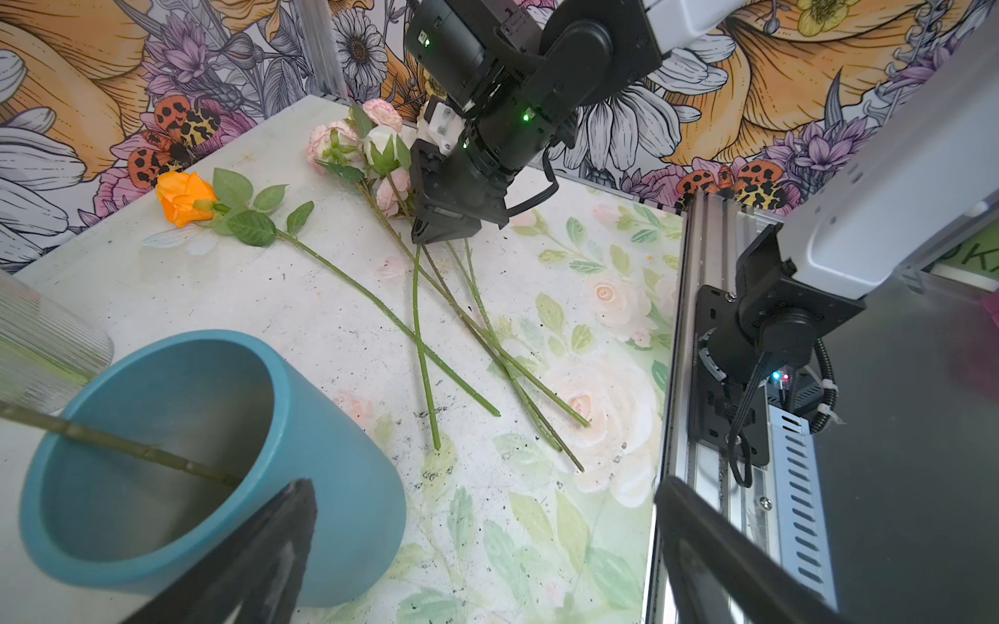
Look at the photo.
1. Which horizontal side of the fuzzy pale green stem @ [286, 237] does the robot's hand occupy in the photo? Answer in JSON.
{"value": "right"}
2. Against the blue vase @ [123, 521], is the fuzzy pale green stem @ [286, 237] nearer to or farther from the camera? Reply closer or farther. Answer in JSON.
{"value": "farther"}
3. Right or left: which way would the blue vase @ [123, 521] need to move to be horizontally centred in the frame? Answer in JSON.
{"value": "right"}
